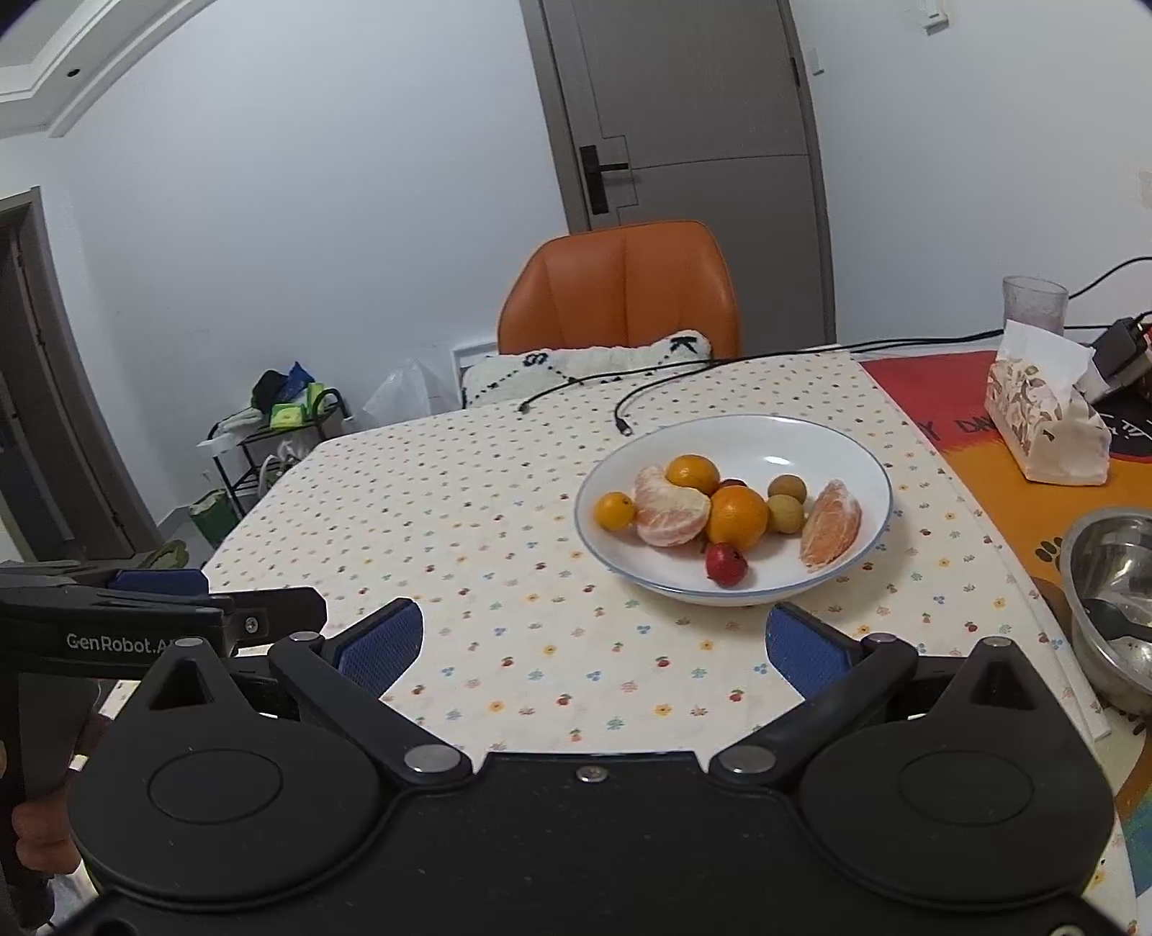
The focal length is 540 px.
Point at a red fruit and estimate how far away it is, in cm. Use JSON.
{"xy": [726, 564], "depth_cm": 29.7}
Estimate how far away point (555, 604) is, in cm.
33.2
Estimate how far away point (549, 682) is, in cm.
27.7
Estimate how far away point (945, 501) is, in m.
0.325
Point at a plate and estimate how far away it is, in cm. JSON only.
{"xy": [857, 461], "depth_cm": 34.0}
